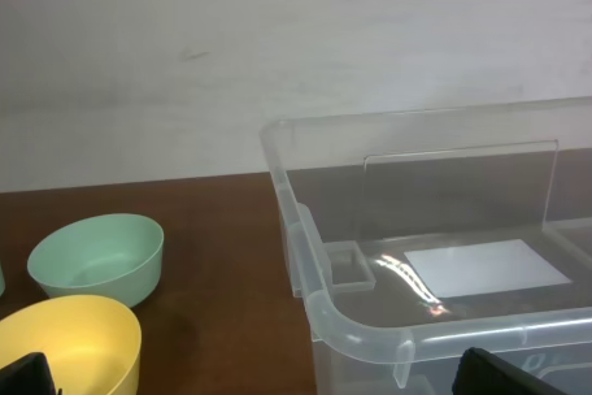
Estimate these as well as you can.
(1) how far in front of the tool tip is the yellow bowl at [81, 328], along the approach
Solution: The gripper's remaining advance to be level with the yellow bowl is 17.9cm.
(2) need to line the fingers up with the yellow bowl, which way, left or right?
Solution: With respect to the fingers, the yellow bowl is located on the left.
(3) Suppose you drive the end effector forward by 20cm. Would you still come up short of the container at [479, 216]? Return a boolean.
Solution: true
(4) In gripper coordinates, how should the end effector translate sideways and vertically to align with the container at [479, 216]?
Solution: To line the gripper up with the container at [479, 216] in its own frame, it should move 22.8cm right and 11.2cm down.
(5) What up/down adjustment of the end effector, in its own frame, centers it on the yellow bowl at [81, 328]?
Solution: The up/down move of the end effector in its own frame that lines it up with the yellow bowl at [81, 328] is 13.7cm down.
